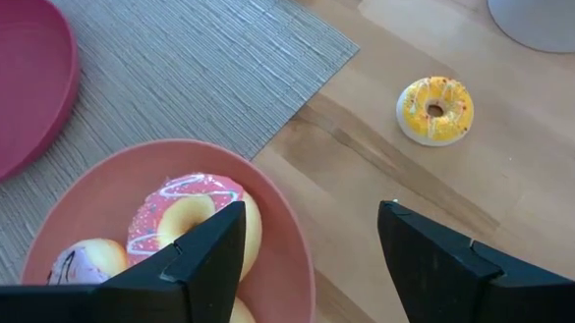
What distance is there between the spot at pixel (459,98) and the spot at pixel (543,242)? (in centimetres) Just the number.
10.4

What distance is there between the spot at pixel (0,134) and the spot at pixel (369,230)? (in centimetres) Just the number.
32.3

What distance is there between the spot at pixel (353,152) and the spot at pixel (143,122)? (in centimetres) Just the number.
17.2

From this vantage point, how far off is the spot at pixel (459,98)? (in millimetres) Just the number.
208

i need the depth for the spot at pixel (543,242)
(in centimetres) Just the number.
19.6

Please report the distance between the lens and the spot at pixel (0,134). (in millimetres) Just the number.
282

